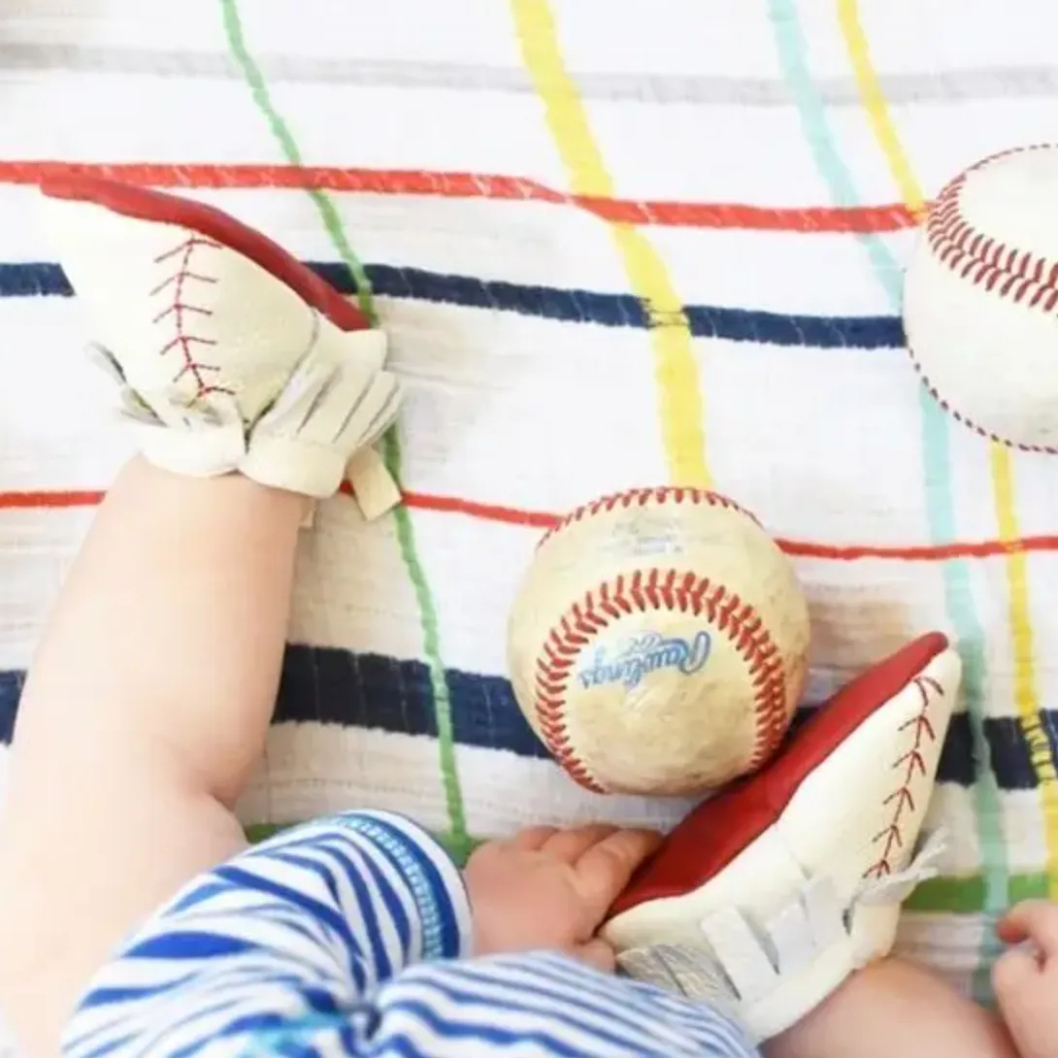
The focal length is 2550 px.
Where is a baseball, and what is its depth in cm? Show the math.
Pixel: (658, 643)
Edges: (647, 792), (669, 488)
Apparent span = √((669 - 647)² + (792 - 488)²) = 305 px
Actual span ≈ 7.4 cm
Distance = focal length · actual span / apparent span = 2550 · 7.4 / 305 = 61.9 cm
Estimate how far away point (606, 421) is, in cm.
68.6
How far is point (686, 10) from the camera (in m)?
0.71
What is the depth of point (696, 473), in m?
0.68
